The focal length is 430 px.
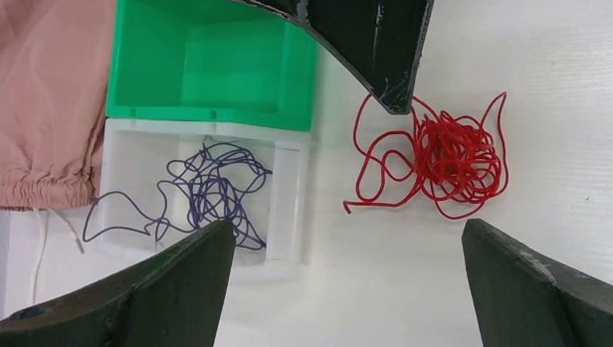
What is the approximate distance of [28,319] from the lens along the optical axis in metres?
0.075

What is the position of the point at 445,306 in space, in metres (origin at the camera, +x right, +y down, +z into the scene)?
(0.108, 0.104, 0.323)

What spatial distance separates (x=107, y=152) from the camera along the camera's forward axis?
1.306 ft

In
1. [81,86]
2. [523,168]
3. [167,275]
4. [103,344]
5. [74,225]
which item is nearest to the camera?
[103,344]

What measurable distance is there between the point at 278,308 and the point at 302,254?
0.057 meters

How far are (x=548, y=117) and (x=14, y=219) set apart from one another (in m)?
0.643

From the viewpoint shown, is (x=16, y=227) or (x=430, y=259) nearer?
(x=430, y=259)

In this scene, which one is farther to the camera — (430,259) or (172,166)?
(172,166)

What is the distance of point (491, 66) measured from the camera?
1.025 ft

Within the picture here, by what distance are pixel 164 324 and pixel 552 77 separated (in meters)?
0.302

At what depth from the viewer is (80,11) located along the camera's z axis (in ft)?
1.670

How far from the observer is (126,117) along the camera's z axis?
38.7 cm

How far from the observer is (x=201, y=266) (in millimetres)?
121

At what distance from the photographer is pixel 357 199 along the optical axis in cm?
36.1

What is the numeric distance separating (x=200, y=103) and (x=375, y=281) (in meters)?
0.249

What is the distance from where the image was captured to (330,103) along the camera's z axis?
0.378 m

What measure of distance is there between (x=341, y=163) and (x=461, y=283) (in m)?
0.138

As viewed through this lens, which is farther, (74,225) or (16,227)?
(16,227)

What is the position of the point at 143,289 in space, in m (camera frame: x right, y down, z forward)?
(-0.033, 0.024, 0.091)

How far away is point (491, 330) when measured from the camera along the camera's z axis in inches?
4.55

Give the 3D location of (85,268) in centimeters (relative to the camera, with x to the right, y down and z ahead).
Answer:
(-25.7, 11.2, 52.9)

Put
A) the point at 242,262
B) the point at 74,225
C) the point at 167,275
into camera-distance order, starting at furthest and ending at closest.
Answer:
the point at 74,225, the point at 242,262, the point at 167,275

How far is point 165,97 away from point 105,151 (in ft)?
0.259
